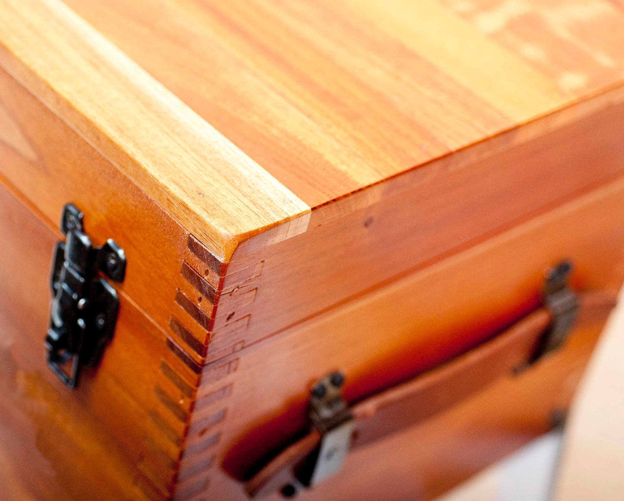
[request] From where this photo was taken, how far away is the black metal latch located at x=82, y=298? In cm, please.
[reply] That's 40.4 centimetres.
